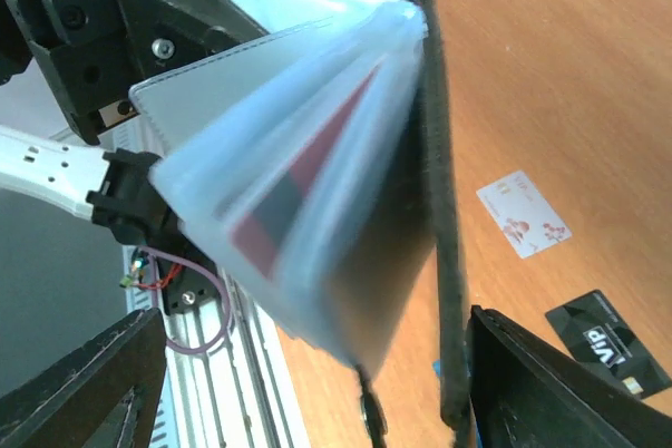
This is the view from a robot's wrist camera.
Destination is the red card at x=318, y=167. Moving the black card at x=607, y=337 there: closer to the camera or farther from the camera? Closer
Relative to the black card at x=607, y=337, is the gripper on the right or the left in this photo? Left
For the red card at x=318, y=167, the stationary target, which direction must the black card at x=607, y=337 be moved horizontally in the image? Left
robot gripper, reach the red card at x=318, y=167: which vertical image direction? Up
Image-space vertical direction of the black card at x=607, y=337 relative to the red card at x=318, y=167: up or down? Down
